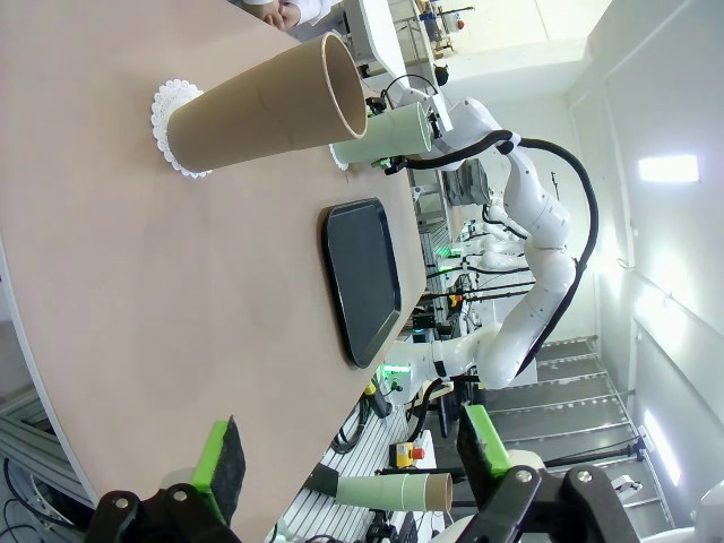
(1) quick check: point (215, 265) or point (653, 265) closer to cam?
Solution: Point (215, 265)
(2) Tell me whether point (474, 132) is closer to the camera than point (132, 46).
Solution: No
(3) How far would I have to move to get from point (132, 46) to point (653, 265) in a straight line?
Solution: 160.6 inches
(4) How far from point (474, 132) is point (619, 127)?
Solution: 144.9 inches
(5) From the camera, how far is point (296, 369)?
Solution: 18.9 inches
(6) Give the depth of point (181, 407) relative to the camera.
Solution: 11.7 inches
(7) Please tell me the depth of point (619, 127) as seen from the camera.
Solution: 130.7 inches
